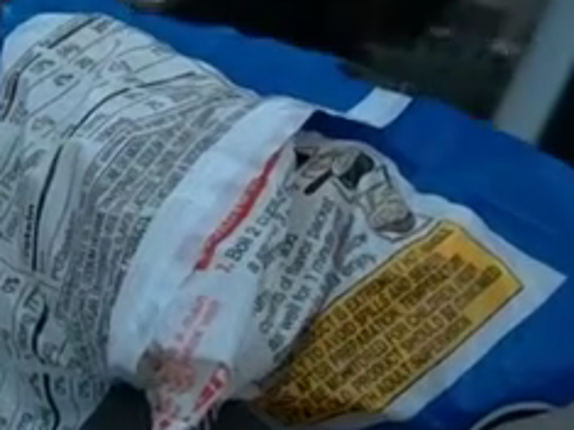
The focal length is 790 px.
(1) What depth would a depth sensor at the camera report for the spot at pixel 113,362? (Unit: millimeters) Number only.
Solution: 103
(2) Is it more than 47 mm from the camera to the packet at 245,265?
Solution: Yes
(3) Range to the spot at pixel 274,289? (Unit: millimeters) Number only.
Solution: 107
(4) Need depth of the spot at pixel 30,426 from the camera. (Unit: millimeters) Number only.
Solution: 116
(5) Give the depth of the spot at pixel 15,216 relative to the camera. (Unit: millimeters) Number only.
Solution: 123
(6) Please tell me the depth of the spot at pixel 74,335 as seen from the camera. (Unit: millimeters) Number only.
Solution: 112
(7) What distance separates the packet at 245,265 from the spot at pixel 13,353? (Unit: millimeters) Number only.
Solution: 43
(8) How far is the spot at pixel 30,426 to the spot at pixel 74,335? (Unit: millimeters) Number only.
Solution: 18
